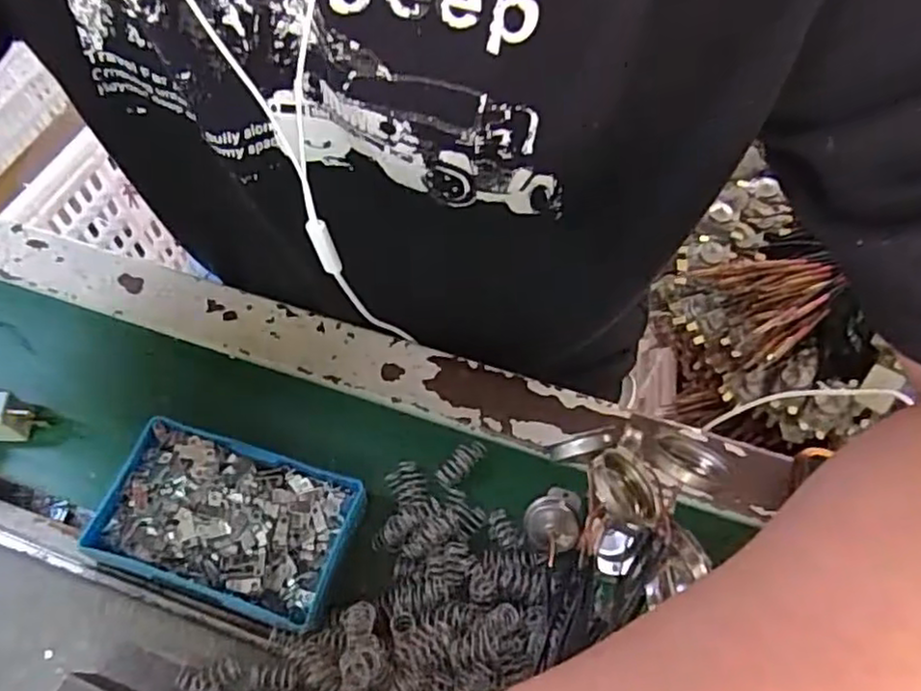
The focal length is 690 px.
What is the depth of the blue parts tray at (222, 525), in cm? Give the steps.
Edge pixels: (116, 477), (339, 562)
Real size ≈ 11.5 cm
Size in the image = √((339 - 116)² + (562 - 477)²) = 239 px
Distance = focal length × real size / size in the image = 690 × 11.5 / 239 = 33.2 cm
